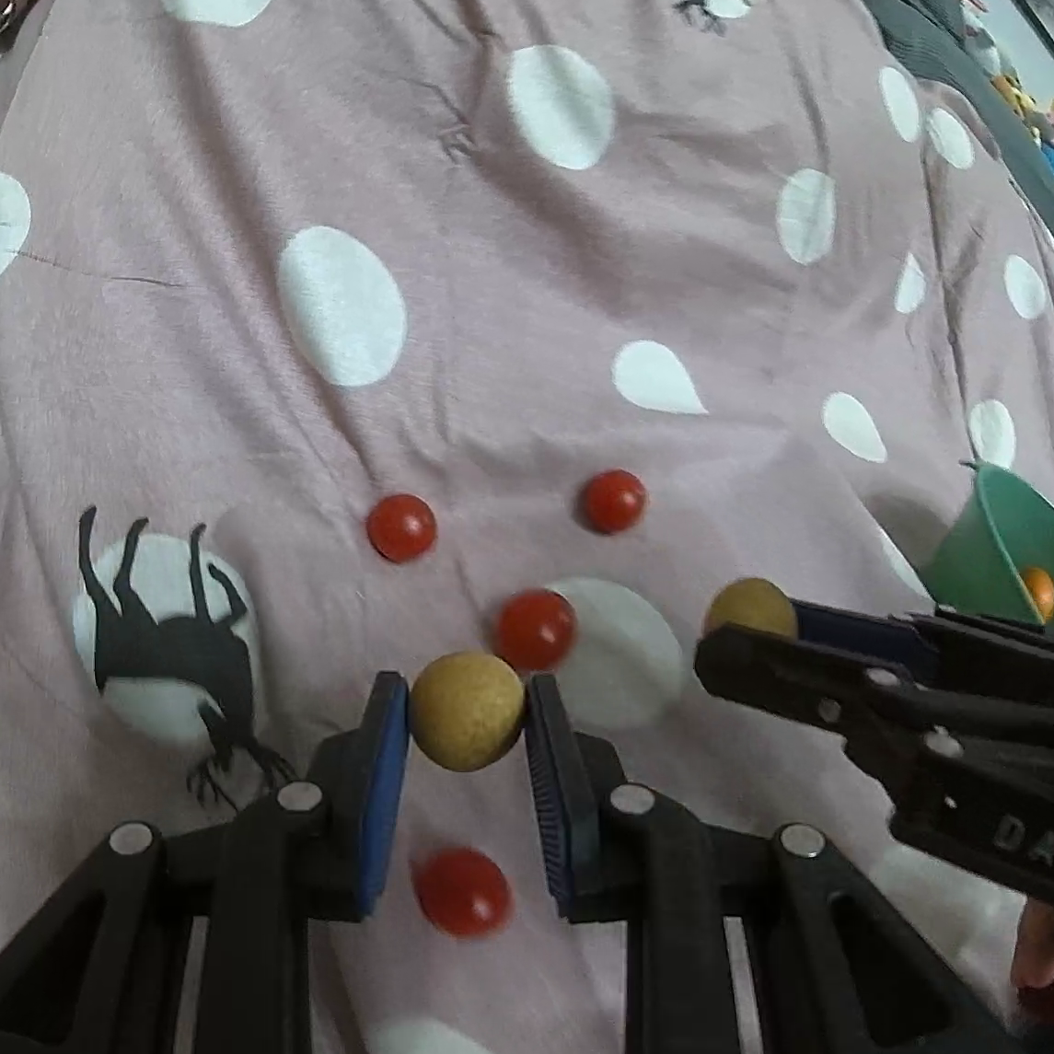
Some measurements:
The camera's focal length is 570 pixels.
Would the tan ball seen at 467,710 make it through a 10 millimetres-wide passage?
No.
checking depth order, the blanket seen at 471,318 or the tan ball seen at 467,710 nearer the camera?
tan ball
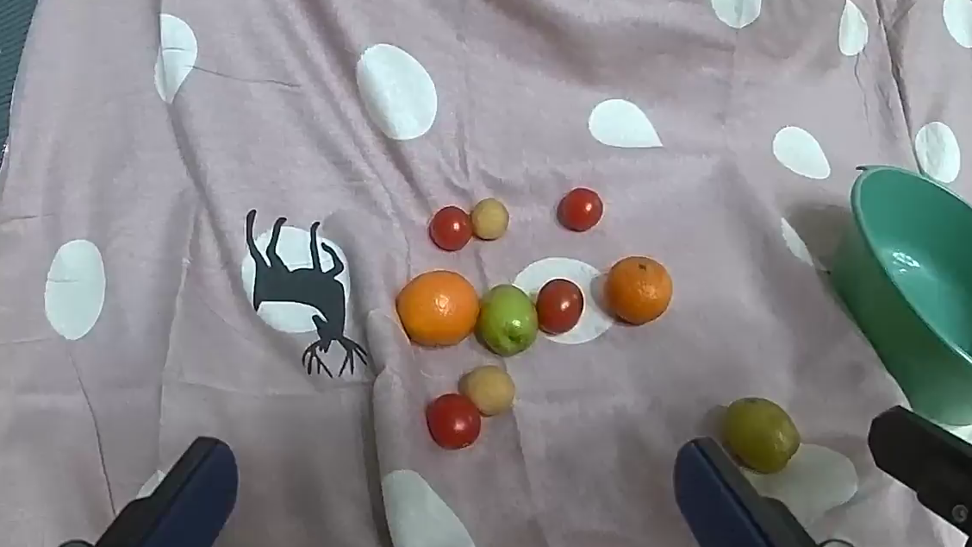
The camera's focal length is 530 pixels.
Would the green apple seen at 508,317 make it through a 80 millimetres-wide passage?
Yes.
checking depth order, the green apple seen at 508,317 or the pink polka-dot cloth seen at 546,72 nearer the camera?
green apple
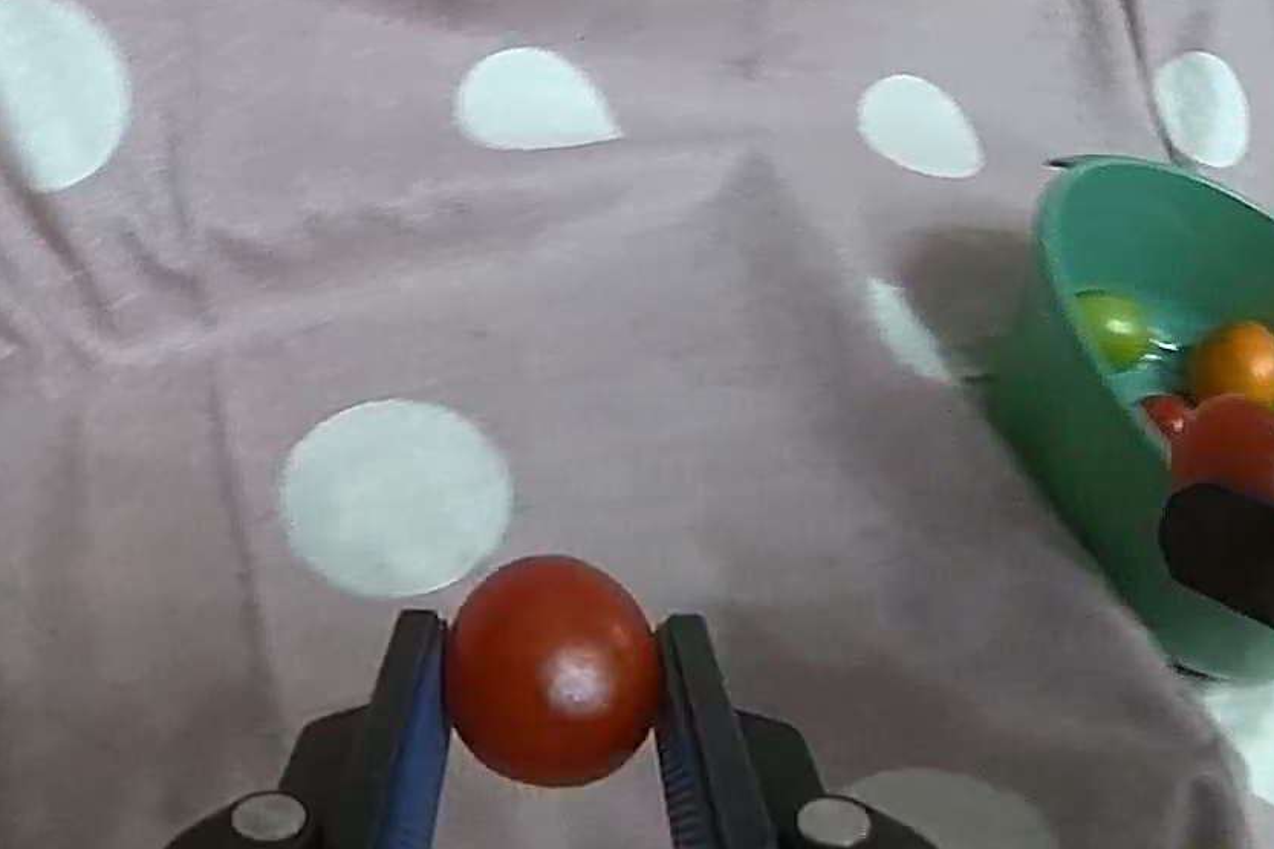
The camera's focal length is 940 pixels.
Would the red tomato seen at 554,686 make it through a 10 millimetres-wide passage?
No.
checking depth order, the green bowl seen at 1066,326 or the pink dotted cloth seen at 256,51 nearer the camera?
green bowl
